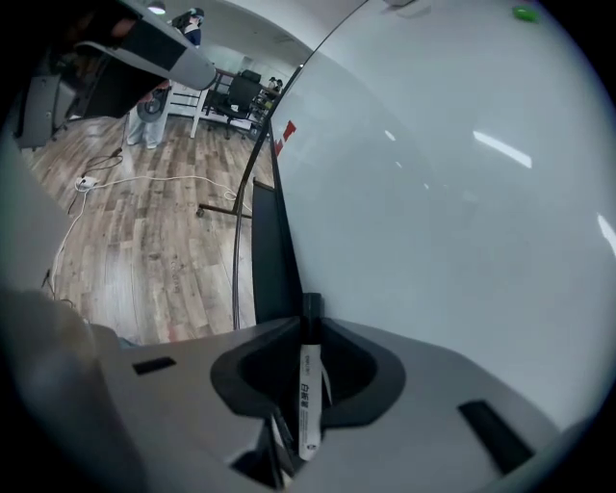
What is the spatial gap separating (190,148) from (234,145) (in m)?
0.81

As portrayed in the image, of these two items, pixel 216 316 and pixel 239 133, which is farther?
pixel 239 133

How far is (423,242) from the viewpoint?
0.07 m

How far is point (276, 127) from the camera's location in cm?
42.3

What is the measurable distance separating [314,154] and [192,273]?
1.05 m

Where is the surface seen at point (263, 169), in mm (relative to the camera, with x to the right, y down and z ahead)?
(-735, -1190, 2050)

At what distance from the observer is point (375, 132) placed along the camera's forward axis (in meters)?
0.10

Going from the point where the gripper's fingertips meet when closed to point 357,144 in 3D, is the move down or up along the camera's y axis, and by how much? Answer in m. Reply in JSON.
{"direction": "up", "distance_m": 0.149}

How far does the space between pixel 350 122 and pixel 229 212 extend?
4.178 ft

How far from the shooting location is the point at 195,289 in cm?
76.5

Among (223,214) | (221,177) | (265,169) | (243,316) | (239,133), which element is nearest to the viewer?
(243,316)

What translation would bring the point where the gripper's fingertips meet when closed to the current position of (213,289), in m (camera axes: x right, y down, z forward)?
(-0.632, 0.229, 0.725)

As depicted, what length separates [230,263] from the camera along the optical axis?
3.284 ft

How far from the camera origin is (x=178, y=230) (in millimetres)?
878

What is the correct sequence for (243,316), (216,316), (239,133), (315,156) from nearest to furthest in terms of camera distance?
1. (315,156)
2. (216,316)
3. (243,316)
4. (239,133)

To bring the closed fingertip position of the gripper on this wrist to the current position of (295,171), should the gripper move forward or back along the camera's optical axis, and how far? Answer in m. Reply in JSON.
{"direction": "forward", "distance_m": 0.112}

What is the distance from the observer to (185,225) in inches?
36.69

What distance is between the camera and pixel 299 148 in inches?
8.67

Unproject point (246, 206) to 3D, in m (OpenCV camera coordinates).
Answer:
(-0.648, -0.407, 1.383)

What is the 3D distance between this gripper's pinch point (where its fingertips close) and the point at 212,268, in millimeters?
1054

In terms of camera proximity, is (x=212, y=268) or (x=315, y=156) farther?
(x=212, y=268)

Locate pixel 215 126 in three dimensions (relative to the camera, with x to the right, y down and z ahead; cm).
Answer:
(-184.4, -231.9, 203.1)

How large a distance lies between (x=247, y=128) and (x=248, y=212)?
7.963 ft

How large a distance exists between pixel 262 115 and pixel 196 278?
3800mm

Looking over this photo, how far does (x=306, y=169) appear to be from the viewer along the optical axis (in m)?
0.19

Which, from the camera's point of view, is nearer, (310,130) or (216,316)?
(310,130)

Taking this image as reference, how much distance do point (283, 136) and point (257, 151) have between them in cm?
63.7
